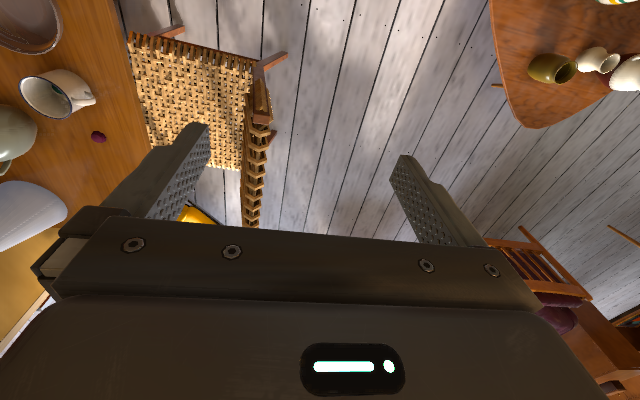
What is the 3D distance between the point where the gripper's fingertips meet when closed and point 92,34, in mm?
681

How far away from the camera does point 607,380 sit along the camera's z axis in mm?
2448

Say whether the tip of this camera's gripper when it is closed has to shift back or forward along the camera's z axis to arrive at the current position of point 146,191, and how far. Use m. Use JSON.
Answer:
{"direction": "back", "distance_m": 0.065}

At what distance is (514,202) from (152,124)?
2442mm

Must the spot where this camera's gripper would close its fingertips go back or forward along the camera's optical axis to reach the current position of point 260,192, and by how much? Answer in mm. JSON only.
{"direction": "forward", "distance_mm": 580}

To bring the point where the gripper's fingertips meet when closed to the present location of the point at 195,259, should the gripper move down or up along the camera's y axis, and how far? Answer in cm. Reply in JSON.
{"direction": "down", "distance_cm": 4.0}

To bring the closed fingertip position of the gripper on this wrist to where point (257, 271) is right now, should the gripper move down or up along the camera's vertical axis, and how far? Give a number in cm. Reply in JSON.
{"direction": "down", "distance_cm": 4.3}

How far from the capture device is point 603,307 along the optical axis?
11.041 ft

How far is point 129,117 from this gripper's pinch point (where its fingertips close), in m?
0.71

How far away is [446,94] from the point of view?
1414mm

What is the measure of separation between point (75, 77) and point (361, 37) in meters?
1.12

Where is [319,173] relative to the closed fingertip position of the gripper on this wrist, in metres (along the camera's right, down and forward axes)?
(0.004, -0.152, 1.540)

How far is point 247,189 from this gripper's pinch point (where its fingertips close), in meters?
0.61

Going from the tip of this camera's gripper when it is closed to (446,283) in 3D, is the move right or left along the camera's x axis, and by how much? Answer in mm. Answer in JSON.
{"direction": "right", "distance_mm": 40}

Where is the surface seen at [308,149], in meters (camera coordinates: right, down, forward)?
(-0.072, -0.317, 1.572)

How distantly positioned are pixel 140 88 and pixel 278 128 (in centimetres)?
71.0

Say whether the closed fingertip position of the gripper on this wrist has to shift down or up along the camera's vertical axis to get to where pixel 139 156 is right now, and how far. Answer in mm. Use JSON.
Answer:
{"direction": "up", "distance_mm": 96}

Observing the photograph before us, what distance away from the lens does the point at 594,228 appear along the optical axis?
2.27 meters

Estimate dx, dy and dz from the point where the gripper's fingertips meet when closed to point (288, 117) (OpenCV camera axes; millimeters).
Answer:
(-173, -446, 1284)

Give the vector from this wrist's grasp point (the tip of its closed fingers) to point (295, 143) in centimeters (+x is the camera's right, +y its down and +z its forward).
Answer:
(-14.4, -32.1, 138.9)
